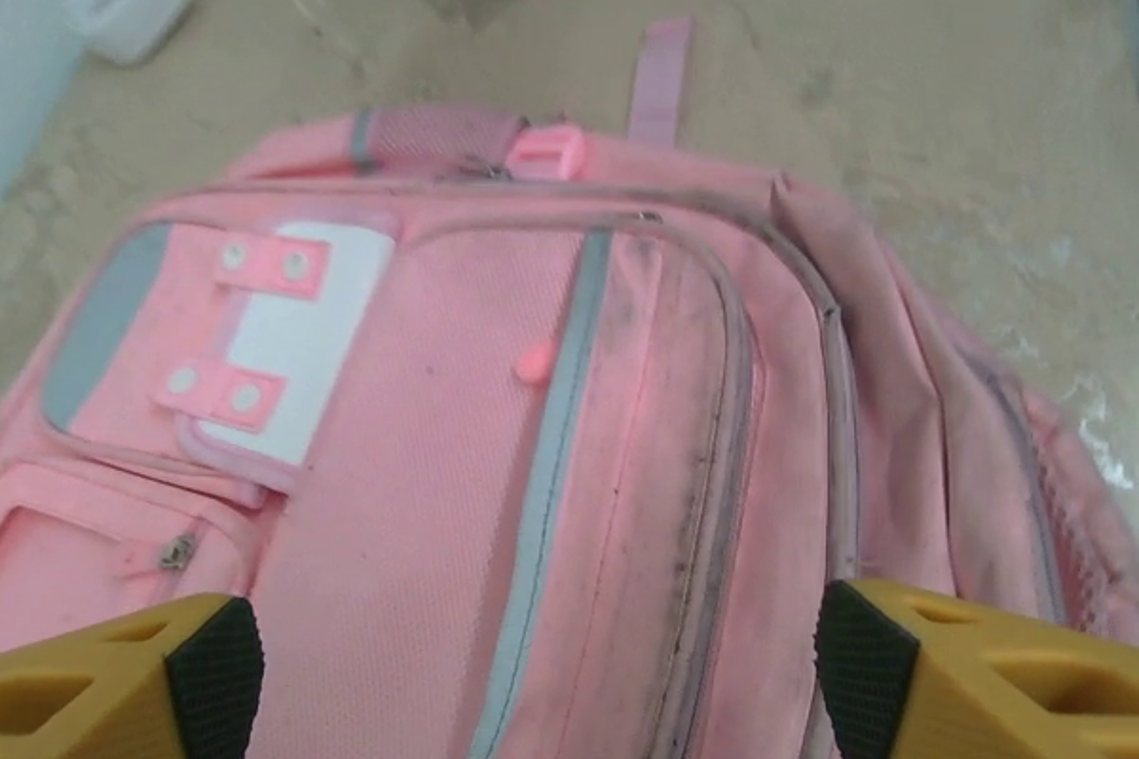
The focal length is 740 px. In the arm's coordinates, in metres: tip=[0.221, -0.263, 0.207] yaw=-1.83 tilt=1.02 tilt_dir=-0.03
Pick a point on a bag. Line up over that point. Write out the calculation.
Bag: at (496, 467)
Spot straight below the gripper: (679, 693)
Offset right in the image ≈ -0.051 m
Offset up in the image ≈ 0.066 m
Image right, in the arm's axes = (cos(yaw), sin(yaw)) = (cos(-1.83), sin(-1.83)) = (-0.256, -0.967)
Image up, in the arm's axes = (-sin(yaw), cos(yaw)) = (0.967, -0.256)
Move = offset right × image right + offset up × image up = -0.051 × (-0.256, -0.967) + 0.066 × (0.967, -0.256) = (0.077, 0.032) m
New position = tip + move = (0.221, -0.263) + (0.077, 0.032) = (0.298, -0.231) m
Length of the move = √(0.077² + 0.032²) = 0.083 m
Lined up to begin with (within 0.02 m)? 0.083 ≥ 0.02, so no
